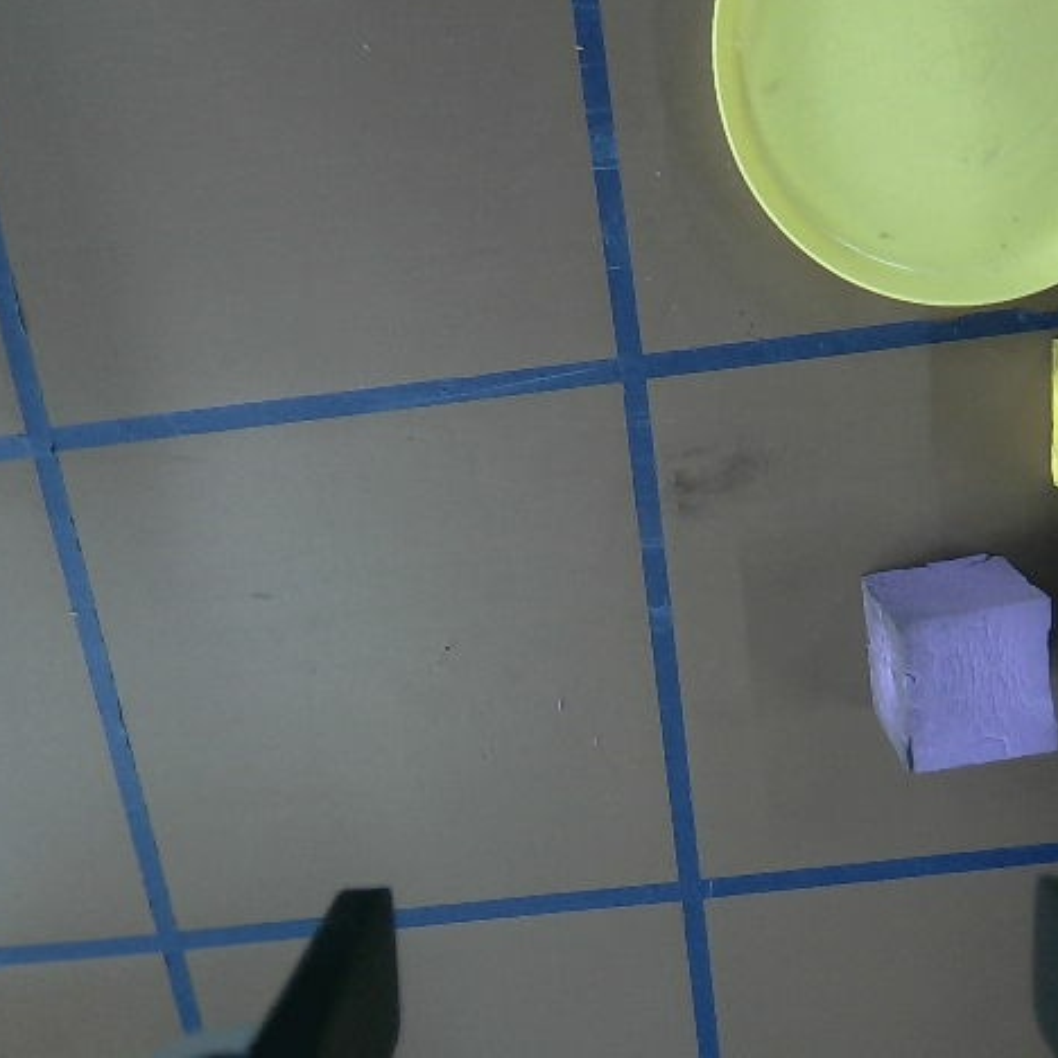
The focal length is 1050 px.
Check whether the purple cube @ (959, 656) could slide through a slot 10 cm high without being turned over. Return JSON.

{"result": true}

